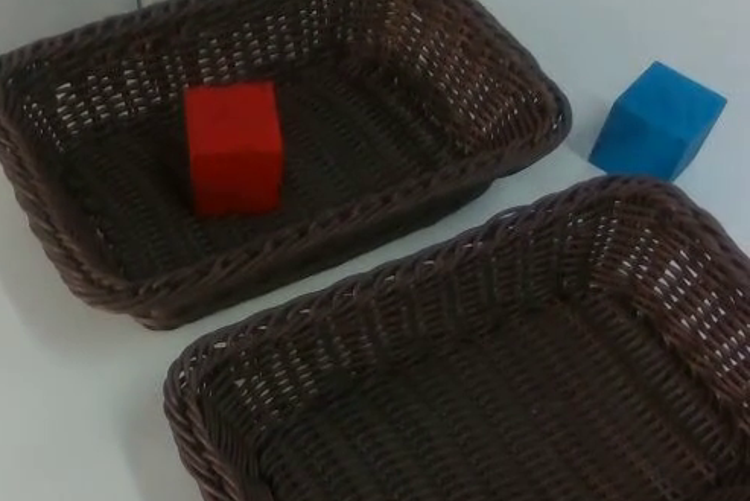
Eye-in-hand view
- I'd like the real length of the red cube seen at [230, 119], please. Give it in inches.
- around 2.7 in
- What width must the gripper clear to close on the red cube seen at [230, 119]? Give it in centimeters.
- around 4.9 cm
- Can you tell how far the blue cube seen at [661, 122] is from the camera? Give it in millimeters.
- around 537 mm
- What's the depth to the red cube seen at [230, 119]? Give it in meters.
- around 0.500 m
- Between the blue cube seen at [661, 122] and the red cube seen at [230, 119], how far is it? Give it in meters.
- around 0.247 m
